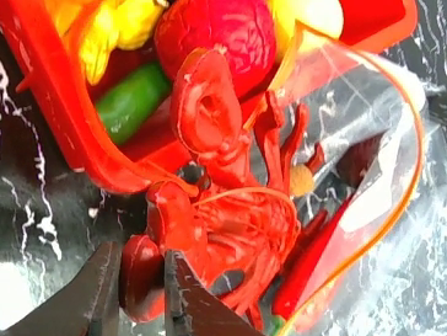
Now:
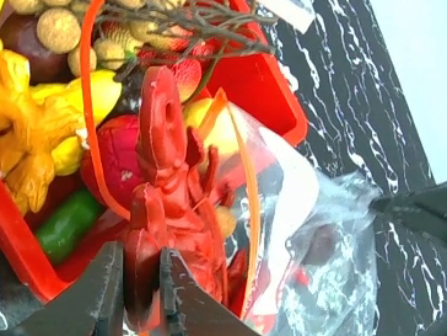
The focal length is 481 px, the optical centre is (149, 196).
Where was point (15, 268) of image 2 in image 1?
[65, 149]
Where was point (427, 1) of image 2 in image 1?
out of view
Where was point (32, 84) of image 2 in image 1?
out of view
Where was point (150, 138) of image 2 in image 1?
moved
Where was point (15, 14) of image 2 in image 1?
out of view
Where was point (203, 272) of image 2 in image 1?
moved
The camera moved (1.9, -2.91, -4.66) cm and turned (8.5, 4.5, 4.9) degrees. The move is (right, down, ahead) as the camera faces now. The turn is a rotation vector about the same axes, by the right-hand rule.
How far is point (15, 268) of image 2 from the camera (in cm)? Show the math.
Same point in image 1: (65, 149)
Lens distortion: small
With the camera's turn undone = (65, 149) rotated by (-8.5, -4.5, -4.9) degrees = (25, 229)
Parallax in y = 229 - 268 = -39 px
Pixels from centre = 229 - 196 = 33 px
Depth = (focal length × move down - pixels from centre × move ahead) / parallax = (481 × (-2.91) - 33 × (-4.66)) / (-39) = (-1399.71 - (-153.78)) / (-39) = -1245.93 / (-39) = 31.9 cm
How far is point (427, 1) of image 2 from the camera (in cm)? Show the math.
Same point in image 1: out of view, so can't triangulate
Depth ≈ 71.7 cm
